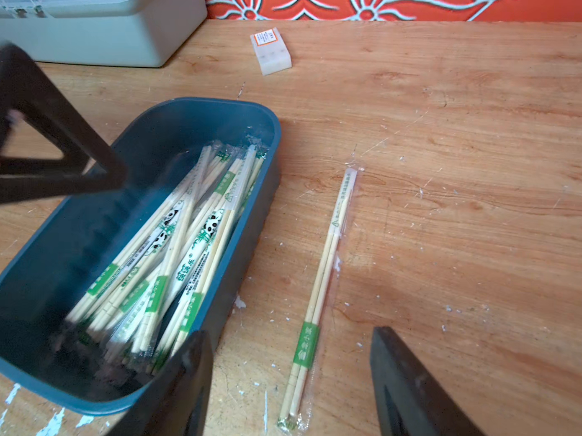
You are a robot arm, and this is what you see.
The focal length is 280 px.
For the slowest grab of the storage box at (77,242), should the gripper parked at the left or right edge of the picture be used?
right

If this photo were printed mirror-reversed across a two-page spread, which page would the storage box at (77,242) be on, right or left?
right

